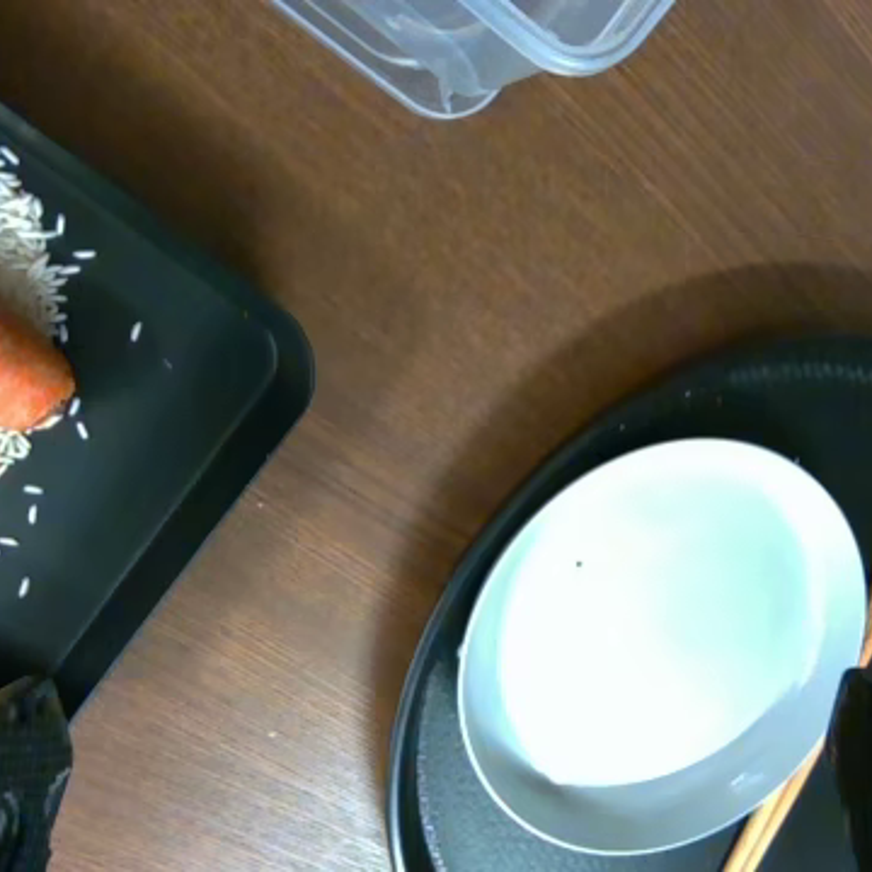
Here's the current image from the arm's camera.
width of the white bowl ... 18.9 centimeters
measured depth of the white bowl ... 34.6 centimeters
